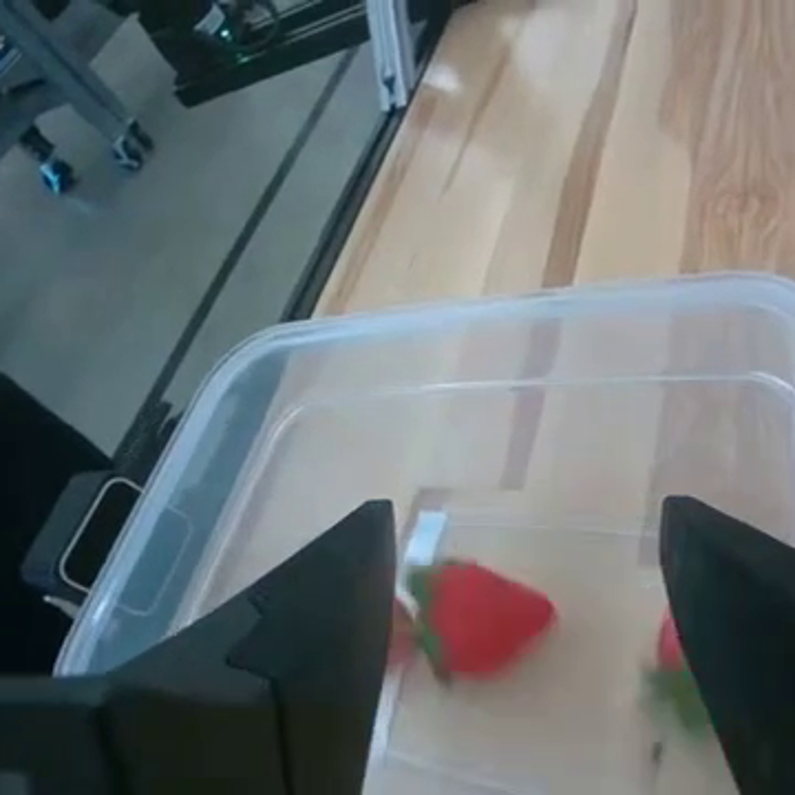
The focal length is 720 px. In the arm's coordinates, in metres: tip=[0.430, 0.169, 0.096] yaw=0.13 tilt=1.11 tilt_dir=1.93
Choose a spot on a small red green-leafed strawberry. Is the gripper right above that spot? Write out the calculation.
Small red green-leafed strawberry: pixel (486, 617)
Going straight down, the gripper lands at: (677, 720)
Gap right in the image ≈ -0.048 m
Gap up in the image ≈ 0.033 m
Image right, in the arm's axes = (cos(yaw), sin(yaw)) = (cos(0.13), sin(0.13)) = (0.992, 0.130)
Image up, in the arm's axes = (-sin(yaw), cos(yaw)) = (-0.130, 0.992)
Move = gap right × image right + gap up × image up = -0.048 × (0.992, 0.130) + 0.033 × (-0.130, 0.992) = (-0.052, 0.026) m
New position = tip + move = (0.430, 0.169) + (-0.052, 0.026) = (0.378, 0.195) m
Distance to move = √((-0.052)² + 0.026²) = 0.058 m
Lined up (within 0.02 m)? 0.058 ≥ 0.02, so no
